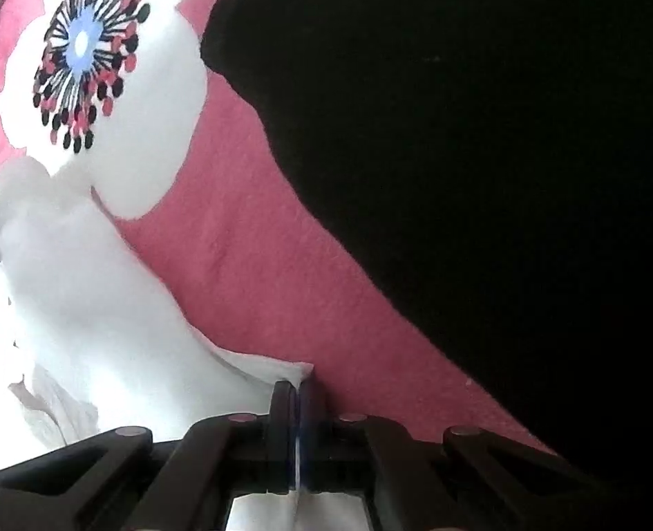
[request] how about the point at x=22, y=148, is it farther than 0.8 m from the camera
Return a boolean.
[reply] false
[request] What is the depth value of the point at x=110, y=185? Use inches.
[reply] 9.4 in
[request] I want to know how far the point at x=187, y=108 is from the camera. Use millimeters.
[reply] 202 mm
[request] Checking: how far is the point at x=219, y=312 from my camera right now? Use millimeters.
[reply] 186 mm
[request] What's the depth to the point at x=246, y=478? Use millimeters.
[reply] 91 mm
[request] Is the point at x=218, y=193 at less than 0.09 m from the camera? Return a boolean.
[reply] false
